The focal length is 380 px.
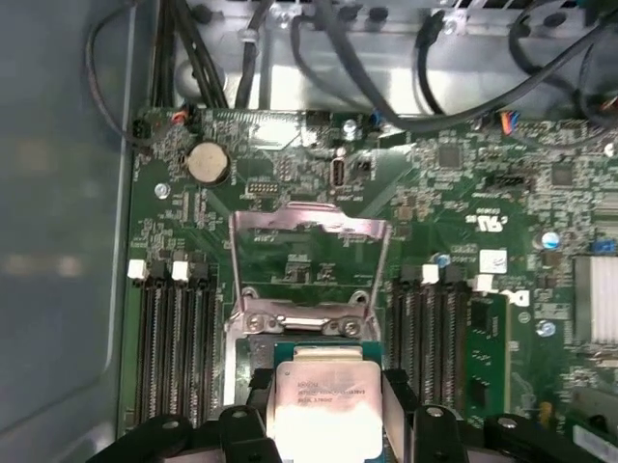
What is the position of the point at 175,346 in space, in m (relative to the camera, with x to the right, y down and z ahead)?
(-0.065, 0.055, 0.188)

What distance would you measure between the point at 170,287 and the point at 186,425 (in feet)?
0.301

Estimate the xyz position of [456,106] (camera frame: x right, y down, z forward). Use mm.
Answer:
(83, -71, 210)

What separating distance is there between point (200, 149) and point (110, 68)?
54 millimetres

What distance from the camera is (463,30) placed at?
0.215 meters

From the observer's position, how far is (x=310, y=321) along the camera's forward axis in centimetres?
18.4

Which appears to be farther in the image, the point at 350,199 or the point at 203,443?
the point at 350,199

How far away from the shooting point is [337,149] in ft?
0.609

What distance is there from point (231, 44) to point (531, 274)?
0.671 ft

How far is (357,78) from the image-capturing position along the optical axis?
0.153 metres

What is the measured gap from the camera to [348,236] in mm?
193

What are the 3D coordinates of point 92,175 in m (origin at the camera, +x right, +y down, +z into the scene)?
(-0.093, -0.026, 0.165)

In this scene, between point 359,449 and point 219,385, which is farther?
point 219,385

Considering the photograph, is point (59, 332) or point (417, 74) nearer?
point (59, 332)

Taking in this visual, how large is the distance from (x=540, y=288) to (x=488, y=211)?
4.6 cm

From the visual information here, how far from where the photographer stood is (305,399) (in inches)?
6.07

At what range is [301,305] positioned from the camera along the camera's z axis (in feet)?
0.624

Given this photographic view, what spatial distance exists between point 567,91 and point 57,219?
0.244m

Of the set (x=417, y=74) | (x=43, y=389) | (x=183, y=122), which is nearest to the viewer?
(x=43, y=389)

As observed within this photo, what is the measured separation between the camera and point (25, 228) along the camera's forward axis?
0.126 meters

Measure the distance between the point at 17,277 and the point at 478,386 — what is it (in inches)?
7.29

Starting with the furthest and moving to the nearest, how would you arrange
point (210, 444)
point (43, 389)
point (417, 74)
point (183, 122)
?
point (417, 74), point (183, 122), point (43, 389), point (210, 444)

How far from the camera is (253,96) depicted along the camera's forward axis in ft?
0.702
